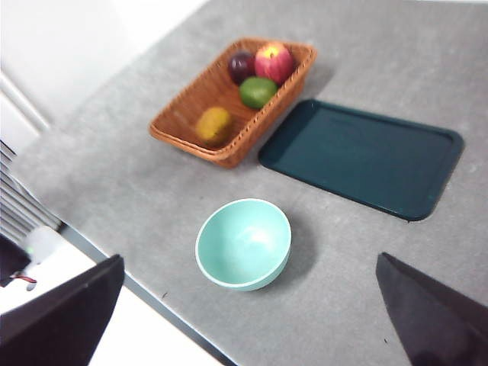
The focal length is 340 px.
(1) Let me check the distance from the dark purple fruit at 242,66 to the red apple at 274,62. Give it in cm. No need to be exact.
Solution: 7
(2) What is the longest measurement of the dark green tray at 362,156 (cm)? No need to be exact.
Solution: 27
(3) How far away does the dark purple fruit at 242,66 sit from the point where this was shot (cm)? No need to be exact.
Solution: 64
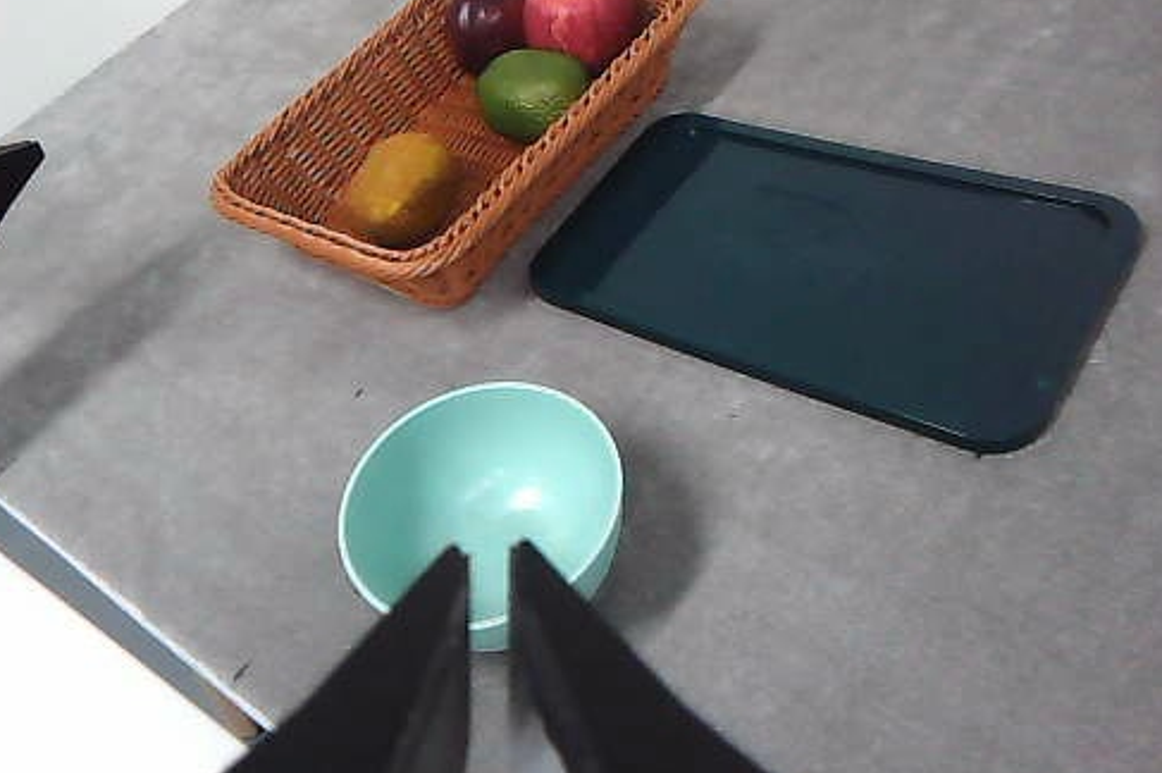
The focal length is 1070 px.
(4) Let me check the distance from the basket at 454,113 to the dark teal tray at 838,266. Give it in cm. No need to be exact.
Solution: 29
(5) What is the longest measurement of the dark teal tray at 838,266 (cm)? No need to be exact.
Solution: 27
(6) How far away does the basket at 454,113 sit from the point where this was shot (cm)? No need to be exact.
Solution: 71
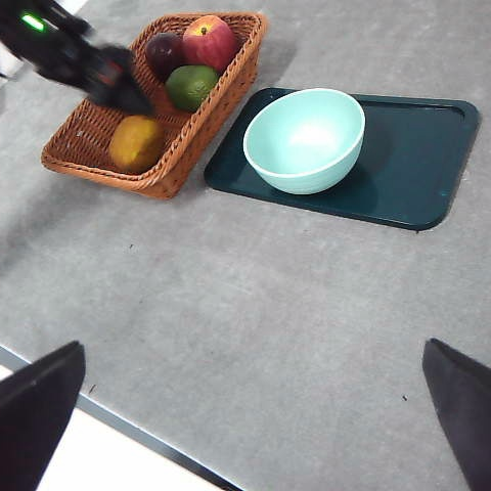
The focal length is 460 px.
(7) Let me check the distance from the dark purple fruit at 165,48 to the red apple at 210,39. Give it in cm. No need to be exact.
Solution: 7
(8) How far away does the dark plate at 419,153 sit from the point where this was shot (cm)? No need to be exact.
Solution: 46
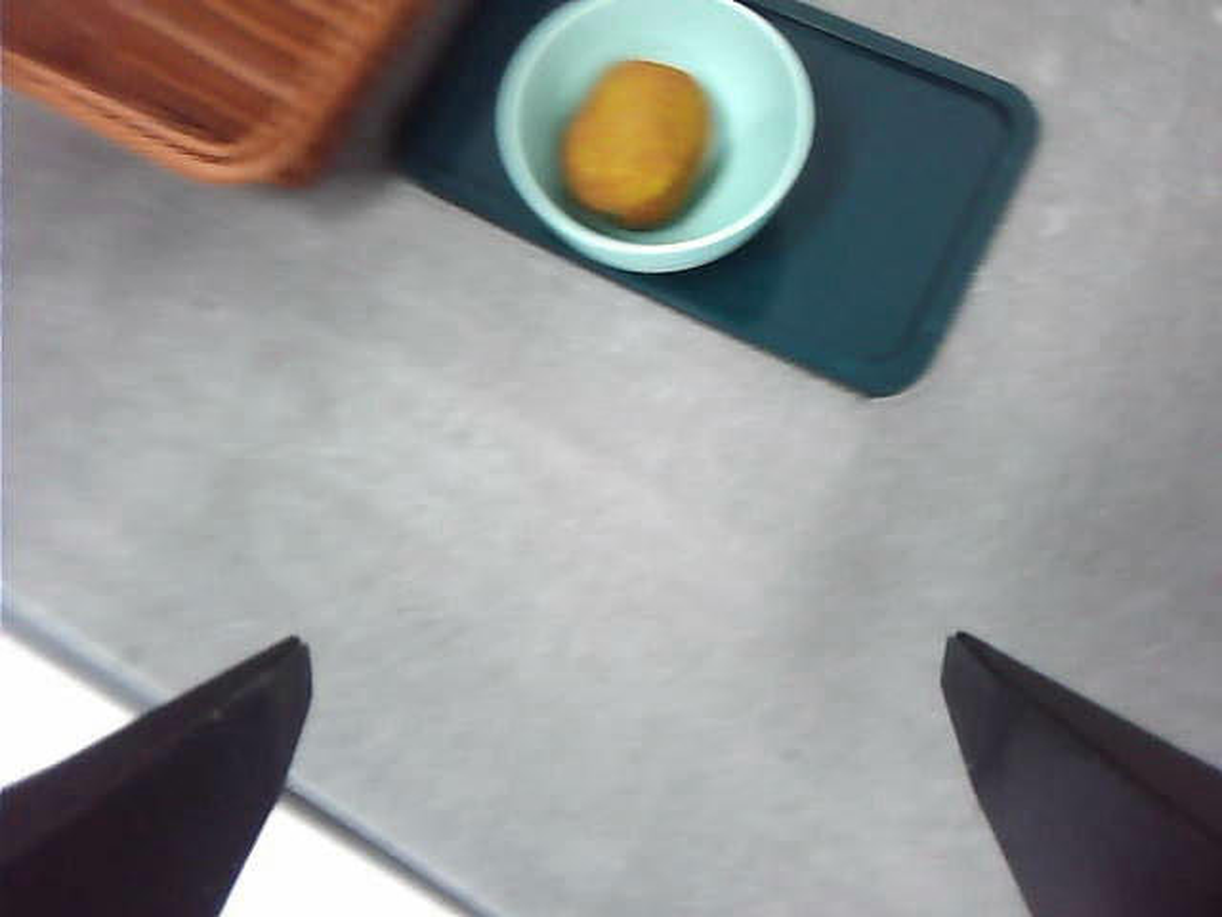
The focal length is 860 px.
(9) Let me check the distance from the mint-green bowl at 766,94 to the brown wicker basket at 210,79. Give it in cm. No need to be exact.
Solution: 27
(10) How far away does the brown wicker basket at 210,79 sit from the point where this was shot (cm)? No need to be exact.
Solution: 42
